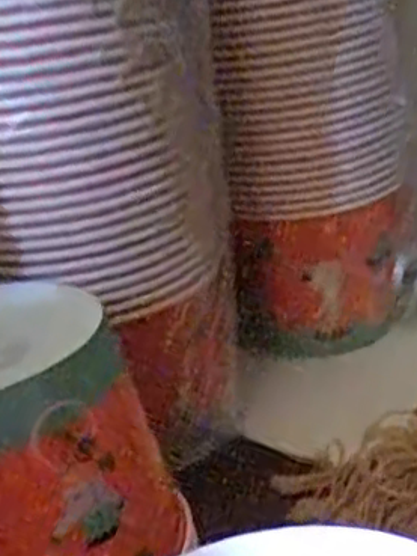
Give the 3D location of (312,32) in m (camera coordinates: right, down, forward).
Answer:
(0.078, -0.180, 0.642)

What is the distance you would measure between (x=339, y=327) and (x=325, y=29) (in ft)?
0.793

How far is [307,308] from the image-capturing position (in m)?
0.714

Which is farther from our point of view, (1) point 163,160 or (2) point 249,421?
(2) point 249,421

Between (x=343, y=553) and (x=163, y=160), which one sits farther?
(x=163, y=160)

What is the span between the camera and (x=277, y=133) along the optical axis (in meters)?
0.688

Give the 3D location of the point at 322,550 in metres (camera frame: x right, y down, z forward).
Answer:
(0.043, 0.103, 0.314)

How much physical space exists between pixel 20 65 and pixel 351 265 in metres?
0.326

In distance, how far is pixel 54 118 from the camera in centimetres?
50.3

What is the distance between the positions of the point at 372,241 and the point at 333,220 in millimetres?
40

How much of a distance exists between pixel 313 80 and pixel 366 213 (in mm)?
113

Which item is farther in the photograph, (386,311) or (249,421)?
(386,311)

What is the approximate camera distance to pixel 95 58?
500mm

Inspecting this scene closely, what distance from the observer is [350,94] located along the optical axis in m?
0.653

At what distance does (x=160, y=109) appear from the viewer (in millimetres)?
526

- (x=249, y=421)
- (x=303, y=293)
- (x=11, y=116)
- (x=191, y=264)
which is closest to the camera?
(x=11, y=116)

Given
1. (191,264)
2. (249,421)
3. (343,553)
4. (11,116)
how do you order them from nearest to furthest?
(343,553) < (11,116) < (191,264) < (249,421)

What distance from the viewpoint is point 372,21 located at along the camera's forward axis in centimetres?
62.9

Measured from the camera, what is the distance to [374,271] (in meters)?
0.713

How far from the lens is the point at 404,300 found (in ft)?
2.399

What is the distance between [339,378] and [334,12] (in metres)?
0.294

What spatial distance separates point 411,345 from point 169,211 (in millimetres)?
304

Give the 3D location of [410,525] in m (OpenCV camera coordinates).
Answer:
(0.123, 0.151, 0.504)
